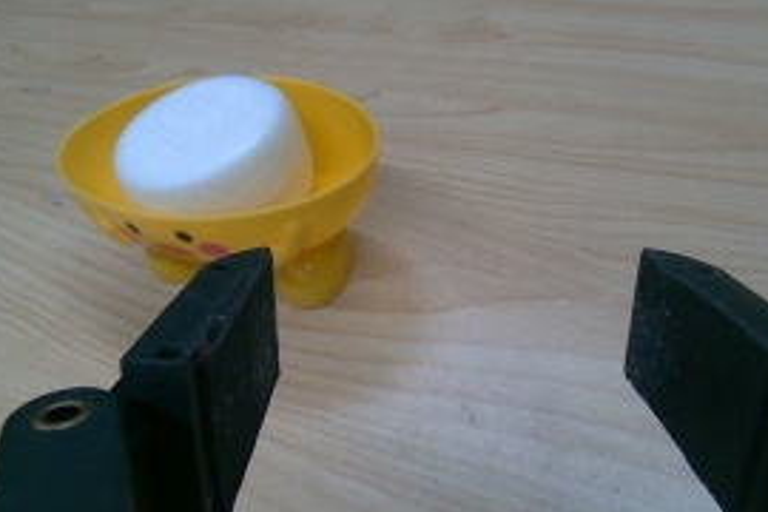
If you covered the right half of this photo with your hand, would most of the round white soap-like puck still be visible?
Yes
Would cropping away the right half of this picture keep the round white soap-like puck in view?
Yes
